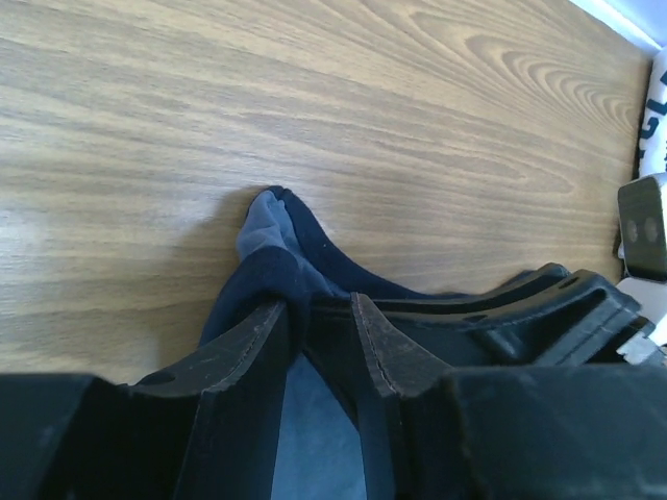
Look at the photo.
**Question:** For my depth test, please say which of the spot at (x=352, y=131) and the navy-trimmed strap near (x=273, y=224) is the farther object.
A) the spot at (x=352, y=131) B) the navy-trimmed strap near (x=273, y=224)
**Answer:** A

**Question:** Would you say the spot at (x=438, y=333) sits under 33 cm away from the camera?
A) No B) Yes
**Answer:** B

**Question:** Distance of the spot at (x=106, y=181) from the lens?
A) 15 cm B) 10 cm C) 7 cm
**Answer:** A

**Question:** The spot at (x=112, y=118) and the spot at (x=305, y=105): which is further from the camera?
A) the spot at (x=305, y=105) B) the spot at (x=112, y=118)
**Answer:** A

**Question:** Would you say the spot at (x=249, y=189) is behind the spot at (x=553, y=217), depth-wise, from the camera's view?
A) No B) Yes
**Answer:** A

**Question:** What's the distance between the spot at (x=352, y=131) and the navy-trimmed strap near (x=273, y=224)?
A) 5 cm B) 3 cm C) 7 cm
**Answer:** C

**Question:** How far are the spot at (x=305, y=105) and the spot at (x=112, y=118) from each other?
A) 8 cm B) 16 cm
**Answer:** A

